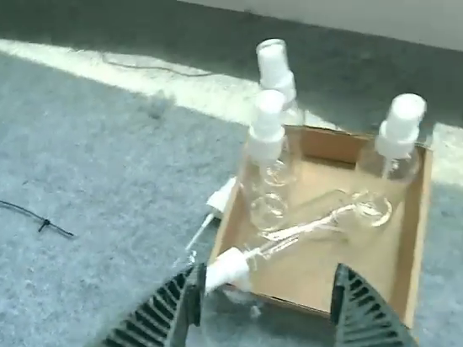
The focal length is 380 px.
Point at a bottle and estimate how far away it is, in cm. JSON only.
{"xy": [386, 168], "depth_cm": 25.6}
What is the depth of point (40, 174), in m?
0.406
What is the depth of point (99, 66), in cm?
46.8
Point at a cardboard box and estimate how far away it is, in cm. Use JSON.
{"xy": [299, 284], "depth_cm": 32.0}
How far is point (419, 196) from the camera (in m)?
0.302
